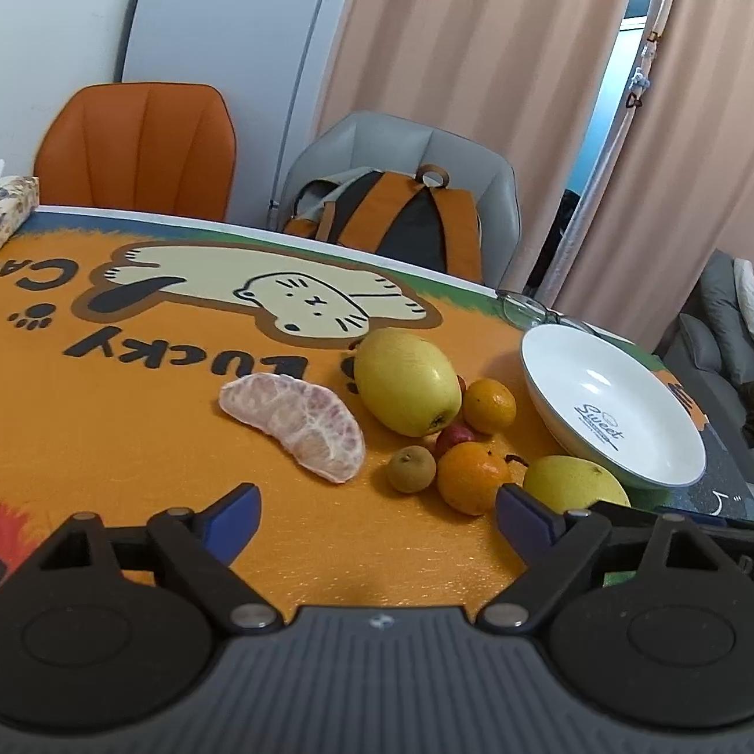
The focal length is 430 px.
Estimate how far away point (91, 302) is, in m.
0.297
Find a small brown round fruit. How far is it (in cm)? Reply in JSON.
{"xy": [411, 470], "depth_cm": 23.4}
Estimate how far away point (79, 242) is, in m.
0.368
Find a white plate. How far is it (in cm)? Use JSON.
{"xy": [601, 404], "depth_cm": 37.7}
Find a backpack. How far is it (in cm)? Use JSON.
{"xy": [395, 216], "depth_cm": 71.5}
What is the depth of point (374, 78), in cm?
118.5
